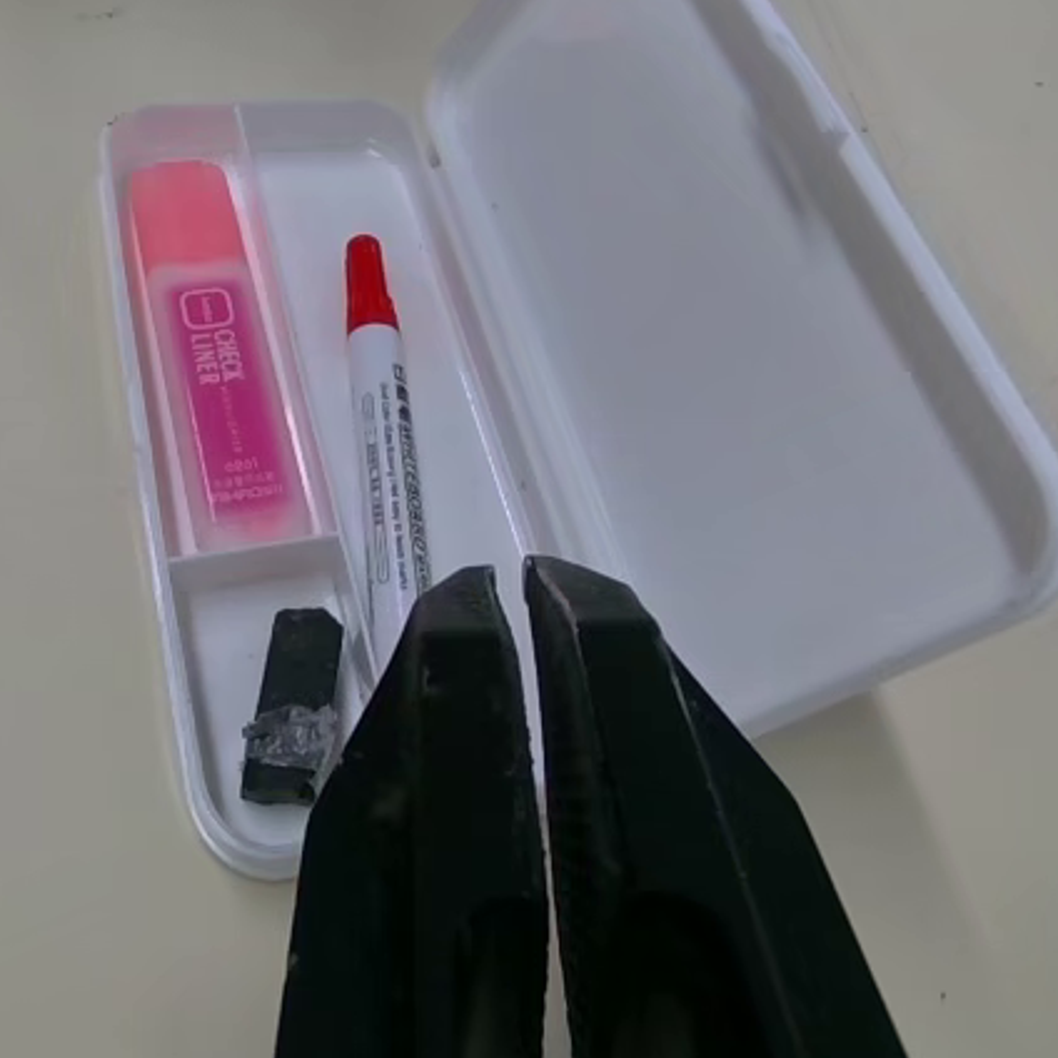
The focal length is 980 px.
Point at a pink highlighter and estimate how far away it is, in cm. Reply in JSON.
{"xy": [208, 353], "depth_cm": 22.8}
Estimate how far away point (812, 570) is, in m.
0.175
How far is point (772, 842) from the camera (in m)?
0.064
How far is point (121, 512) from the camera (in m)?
0.217
